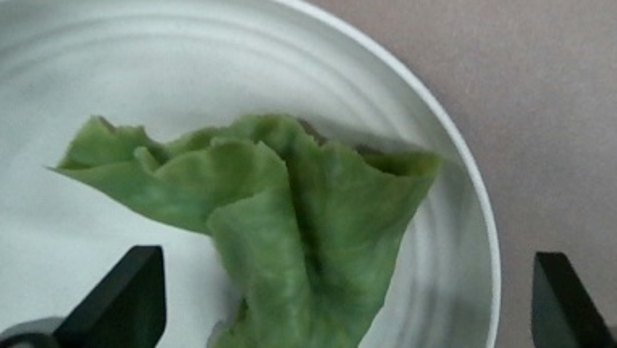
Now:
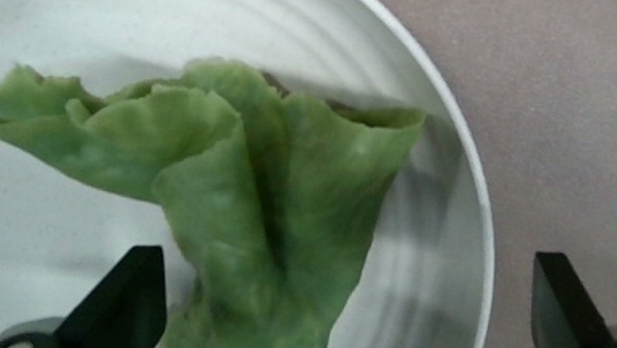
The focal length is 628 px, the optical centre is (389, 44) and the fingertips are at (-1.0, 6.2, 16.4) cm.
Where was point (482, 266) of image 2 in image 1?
[491, 271]
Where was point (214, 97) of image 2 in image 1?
[262, 148]
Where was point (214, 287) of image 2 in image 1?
[260, 309]
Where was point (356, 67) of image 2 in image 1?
[380, 115]
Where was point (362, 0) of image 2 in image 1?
[389, 64]
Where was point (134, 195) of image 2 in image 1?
[191, 228]
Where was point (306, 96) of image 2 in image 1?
[339, 145]
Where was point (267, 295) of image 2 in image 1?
[306, 317]
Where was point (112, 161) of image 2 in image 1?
[173, 199]
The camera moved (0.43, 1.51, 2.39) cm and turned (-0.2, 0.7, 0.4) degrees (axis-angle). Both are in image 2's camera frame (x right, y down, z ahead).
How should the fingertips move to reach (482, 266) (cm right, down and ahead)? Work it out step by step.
Match in image 1: (491, 271)
Lens distortion: too large to triangulate
Depth by eye ≈ 17.0 cm
Right of the camera = (x - centre x) · depth / focal length = (482 - 389) · 17.0 / 628 = 2.5 cm
Down from the camera = (y - centre y) · depth / focal length = (266 - 44) · 17.0 / 628 = 6.0 cm
Offset = (right, down, depth) - fingertips = (2.5, 6.0, 17.0) - (-1.0, 6.2, 16.4) = (3.5, -0.2, 0.6) cm
Between the fingers? maybe
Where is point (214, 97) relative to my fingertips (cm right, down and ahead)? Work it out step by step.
Match in image 1: (262, 148)
Lens distortion: small
With the camera's turn undone = (262, 148) rotated by (0.2, -0.7, -0.4) degrees = (255, 147)
Parallax in y = 147 - 97 = 50 px
Pixels from centre = 147 - 44 = 103 px
Depth = (focal length · move down - pixels from centre · move ahead) / parallax = (628 · 1.51 - 103 · 2.39) / 50 = (948.28 - 246.17) / 50 = 702.11 / 50 = 14.0 cm
Right of the camera = (x - centre x) · depth / focal length = (214 - 389) · 14.0 / 628 = -3.9 cm
Down from the camera = (y - centre y) · depth / focal length = (97 - 44) · 14.0 / 628 = 1.2 cm
Offset = (right, down, depth) - fingertips = (-3.9, 1.2, 14.0) - (-1.0, 6.2, 16.4) = (-2.9, -5.0, -2.4) cm
Between the fingers? no
